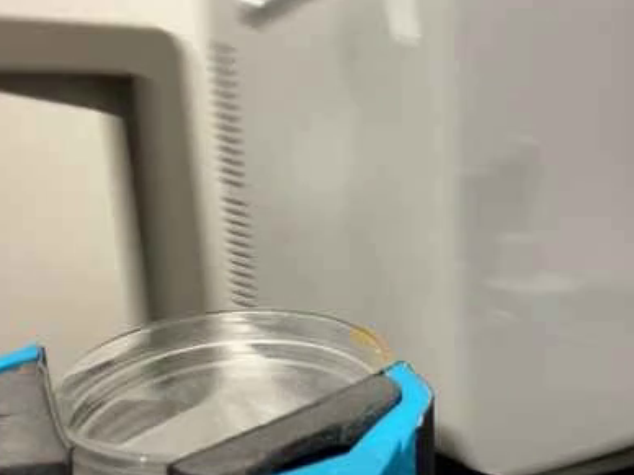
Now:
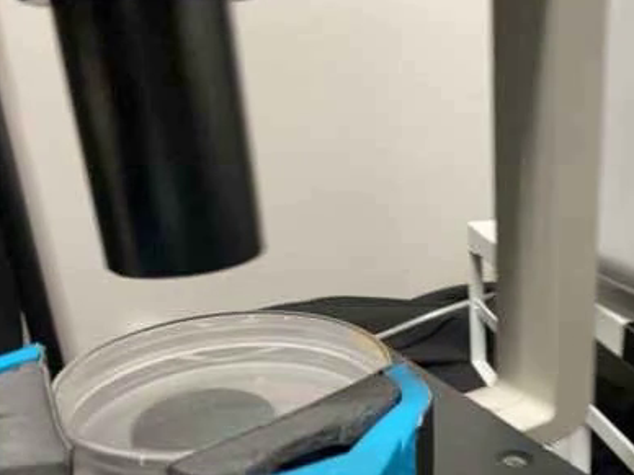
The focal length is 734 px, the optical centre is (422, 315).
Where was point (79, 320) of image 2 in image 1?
out of view
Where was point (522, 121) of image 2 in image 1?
[150, 252]
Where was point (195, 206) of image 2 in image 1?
out of view
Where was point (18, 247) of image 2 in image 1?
out of view
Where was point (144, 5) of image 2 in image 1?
out of view
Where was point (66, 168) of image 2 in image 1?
out of view
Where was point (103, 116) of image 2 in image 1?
out of view
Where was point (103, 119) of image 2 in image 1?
out of view
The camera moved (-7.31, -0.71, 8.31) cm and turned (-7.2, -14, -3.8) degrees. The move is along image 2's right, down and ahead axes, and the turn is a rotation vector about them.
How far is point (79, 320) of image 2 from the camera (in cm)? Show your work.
Same point in image 1: out of view, so can't triangulate
Estimated depth ≈ 84.3 cm
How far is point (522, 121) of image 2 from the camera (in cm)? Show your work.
Same point in image 1: (150, 252)
Lens distortion: small
Corrected for the turn = (150, 252) rotated by (7.2, 14, 3.8) degrees = (345, 152)
Parallax in x = 345 - 522 = -177 px
Pixels from centre = 345 - 422 = -77 px
Depth = (focal length · move right - pixels from centre · move ahead) / parallax = (734 · (-7.31) - (-77) · 8.31) / (-177) = (-5365.54 - (-639.87)) / (-177) = -4725.67 / (-177) = 26.7 cm
